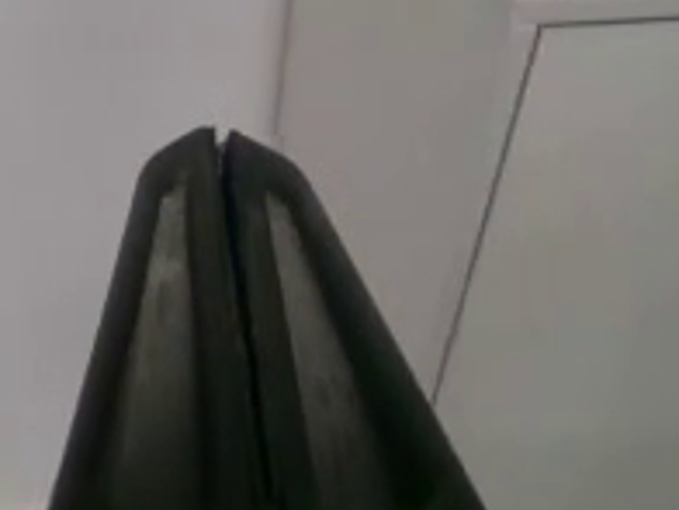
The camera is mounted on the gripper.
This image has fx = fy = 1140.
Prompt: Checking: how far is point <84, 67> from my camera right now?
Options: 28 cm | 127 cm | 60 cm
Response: 60 cm

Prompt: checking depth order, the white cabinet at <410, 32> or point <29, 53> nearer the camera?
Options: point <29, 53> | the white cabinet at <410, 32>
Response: the white cabinet at <410, 32>

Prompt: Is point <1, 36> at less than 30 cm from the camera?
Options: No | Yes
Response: No

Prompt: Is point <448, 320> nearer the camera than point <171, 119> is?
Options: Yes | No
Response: Yes

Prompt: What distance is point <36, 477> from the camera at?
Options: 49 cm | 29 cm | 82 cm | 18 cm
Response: 82 cm

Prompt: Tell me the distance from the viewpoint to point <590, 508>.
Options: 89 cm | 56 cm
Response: 56 cm

